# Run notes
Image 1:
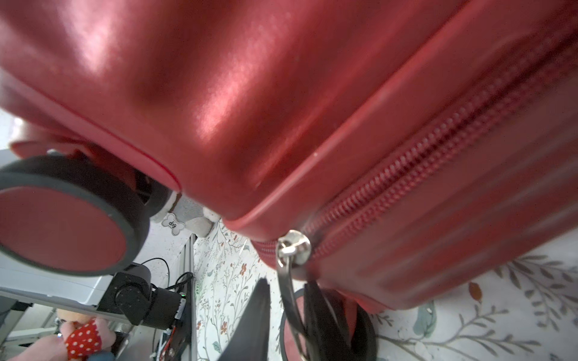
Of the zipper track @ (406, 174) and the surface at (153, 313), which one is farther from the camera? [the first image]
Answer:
the surface at (153, 313)
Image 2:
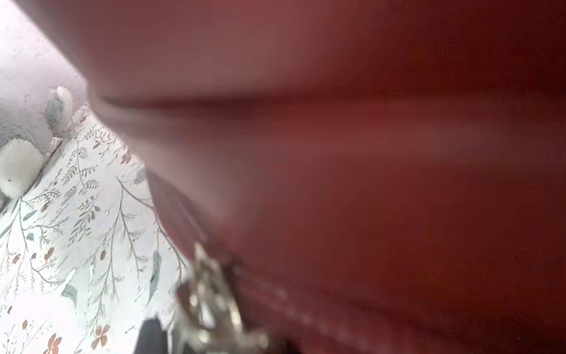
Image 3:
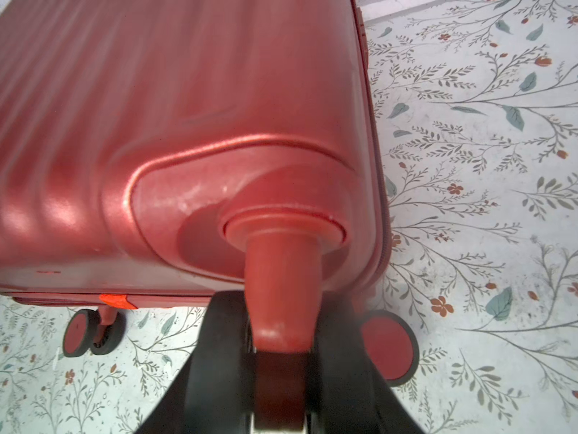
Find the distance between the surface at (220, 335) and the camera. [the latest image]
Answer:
68 millimetres
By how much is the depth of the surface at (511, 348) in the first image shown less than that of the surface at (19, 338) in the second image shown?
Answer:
177 millimetres
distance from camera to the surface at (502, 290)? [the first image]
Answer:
116 millimetres
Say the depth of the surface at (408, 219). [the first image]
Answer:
71 millimetres
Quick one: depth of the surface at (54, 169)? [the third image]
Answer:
91 millimetres
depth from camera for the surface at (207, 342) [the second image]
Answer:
86 millimetres
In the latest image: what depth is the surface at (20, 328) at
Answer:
416 millimetres
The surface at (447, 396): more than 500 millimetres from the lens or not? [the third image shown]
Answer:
no
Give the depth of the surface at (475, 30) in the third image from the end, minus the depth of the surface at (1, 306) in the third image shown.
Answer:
-410 millimetres
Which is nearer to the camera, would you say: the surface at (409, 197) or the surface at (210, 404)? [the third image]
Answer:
the surface at (210, 404)
